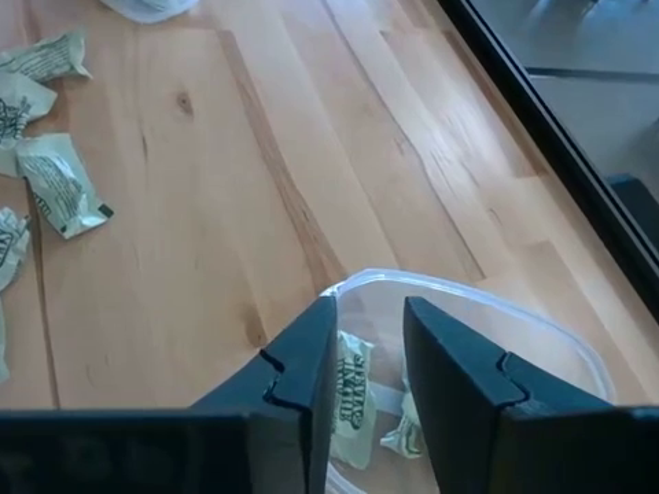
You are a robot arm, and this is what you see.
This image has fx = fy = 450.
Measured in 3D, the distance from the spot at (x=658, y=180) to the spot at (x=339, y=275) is 96.5 inches.
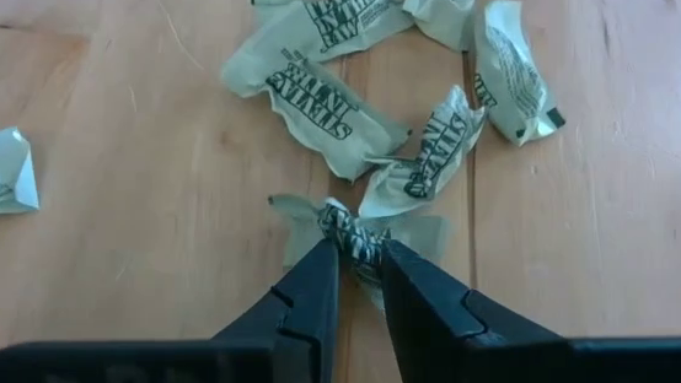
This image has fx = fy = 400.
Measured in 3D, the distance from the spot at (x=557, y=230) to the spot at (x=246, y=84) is 4.2 inches.
